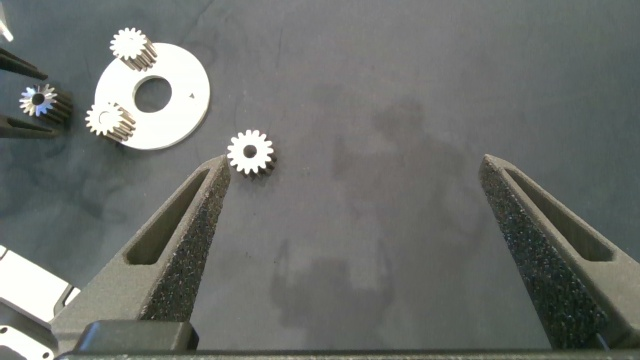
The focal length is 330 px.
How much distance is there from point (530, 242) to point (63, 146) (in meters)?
0.480

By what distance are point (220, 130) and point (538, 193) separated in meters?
0.353

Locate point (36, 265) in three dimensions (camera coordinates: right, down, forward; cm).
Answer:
(-32.2, 9.5, 36.0)

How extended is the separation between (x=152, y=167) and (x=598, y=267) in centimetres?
40.8

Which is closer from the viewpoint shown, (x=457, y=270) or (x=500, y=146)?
(x=457, y=270)

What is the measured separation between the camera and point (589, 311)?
0.232ft

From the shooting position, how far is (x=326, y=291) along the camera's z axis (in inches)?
13.85

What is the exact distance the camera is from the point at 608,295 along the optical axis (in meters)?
0.067

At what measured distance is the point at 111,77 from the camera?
395 mm

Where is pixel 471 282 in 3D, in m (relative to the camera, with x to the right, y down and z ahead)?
(0.160, 0.111, 0.352)

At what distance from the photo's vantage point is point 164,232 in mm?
90

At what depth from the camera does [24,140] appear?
390 millimetres

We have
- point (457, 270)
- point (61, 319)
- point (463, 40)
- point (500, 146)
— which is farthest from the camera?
point (463, 40)

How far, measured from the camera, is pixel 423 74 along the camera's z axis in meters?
0.402

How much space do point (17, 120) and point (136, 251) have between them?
0.360m

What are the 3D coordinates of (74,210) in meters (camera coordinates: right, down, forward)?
(-0.289, 0.035, 0.372)

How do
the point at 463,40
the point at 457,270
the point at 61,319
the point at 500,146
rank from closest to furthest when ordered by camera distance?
the point at 61,319 → the point at 457,270 → the point at 500,146 → the point at 463,40

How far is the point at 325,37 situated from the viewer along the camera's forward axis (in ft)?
1.355

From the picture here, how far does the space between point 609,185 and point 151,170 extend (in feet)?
1.748

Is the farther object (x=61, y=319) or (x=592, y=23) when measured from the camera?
(x=592, y=23)

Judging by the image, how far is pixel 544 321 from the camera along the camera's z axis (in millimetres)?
87

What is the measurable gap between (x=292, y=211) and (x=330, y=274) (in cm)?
8.1
